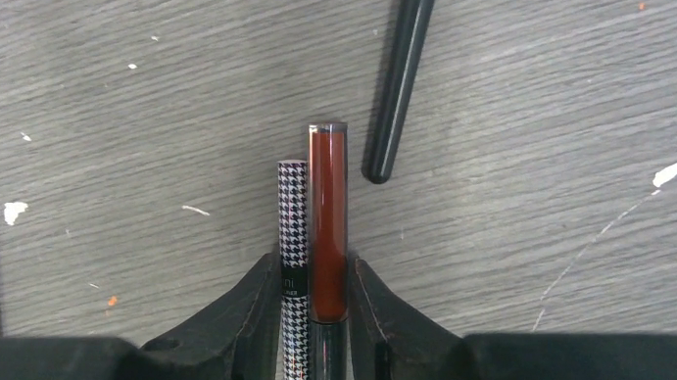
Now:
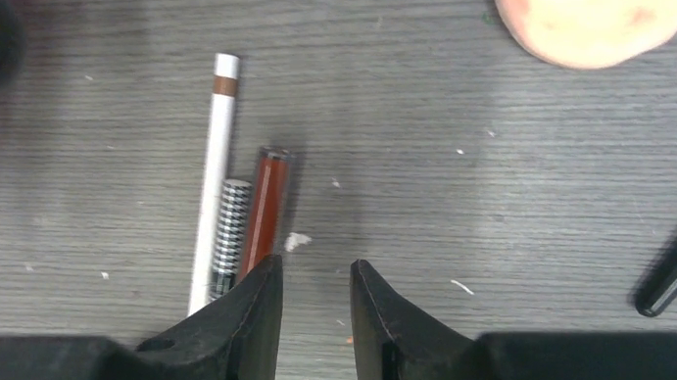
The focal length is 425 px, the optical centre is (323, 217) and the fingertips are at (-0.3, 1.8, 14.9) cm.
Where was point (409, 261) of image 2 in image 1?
[132, 199]
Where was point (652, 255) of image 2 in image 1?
[367, 118]
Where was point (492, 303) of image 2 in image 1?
[233, 218]
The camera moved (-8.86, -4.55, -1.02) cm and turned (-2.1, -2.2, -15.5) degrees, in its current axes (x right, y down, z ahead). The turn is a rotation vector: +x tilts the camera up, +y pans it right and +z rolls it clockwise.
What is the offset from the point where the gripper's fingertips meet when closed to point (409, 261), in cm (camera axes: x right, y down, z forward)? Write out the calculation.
Match in image 1: (132, 199)
Lens distortion: small
Corrected for the turn = (132, 199) rotated by (2.1, 2.2, 15.5) degrees = (164, 136)
Shift in x = 164 - 409 = -245 px
Pixels from centre = 164 - 323 = -159 px
Depth = (focal length * move right - pixels from centre * move ahead) / shift = (425 * (-8.86) - (-159) * (-1.02)) / (-245) = (-3765.5 - 162.18) / (-245) = -3927.68 / (-245) = 16.0 cm
Right of the camera = (x - centre x) * depth / focal length = (409 - 323) * 16.0 / 425 = 3.2 cm
Down from the camera = (y - centre y) * depth / focal length = (261 - 217) * 16.0 / 425 = 1.7 cm
Offset = (right, down, depth) - fingertips = (3.2, 1.7, 16.0) - (-0.3, 1.8, 14.9) = (3.5, -0.1, 1.1) cm
Between the fingers? maybe
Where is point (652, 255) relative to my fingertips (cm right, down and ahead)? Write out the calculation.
Match in image 1: (367, 118)
Lens distortion: small
Corrected for the turn = (367, 118) rotated by (2.1, 2.2, 15.5) degrees = (411, 119)
Shift in x = 411 - 652 = -241 px
Pixels from centre = 411 - 323 = 88 px
Depth = (focal length * move right - pixels from centre * move ahead) / shift = (425 * (-8.86) - 88 * (-1.02)) / (-241) = (-3765.5 - (-89.76)) / (-241) = -3675.74 / (-241) = 15.3 cm
Right of the camera ≈ 12.0 cm
Down from the camera ≈ 1.4 cm
Offset = (right, down, depth) - fingertips = (12.0, 1.4, 15.3) - (-0.3, 1.8, 14.9) = (12.3, -0.4, 0.4) cm
Between the fingers? no
